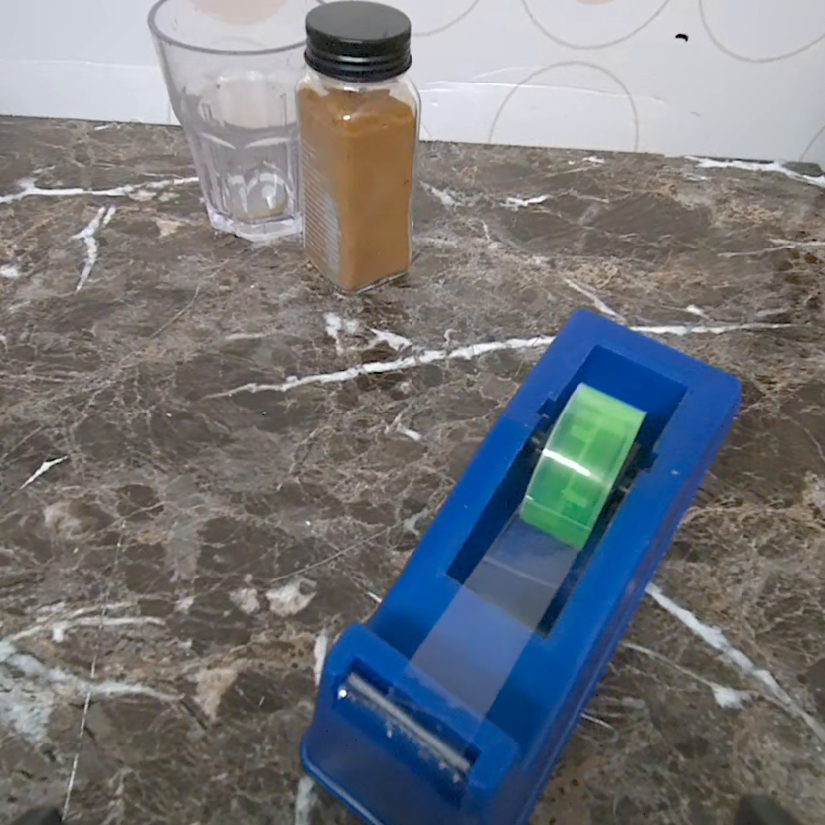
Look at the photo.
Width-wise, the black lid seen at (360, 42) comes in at 39mm.
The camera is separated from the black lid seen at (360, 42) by 252mm.
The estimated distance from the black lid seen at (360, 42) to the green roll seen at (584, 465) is 179mm.
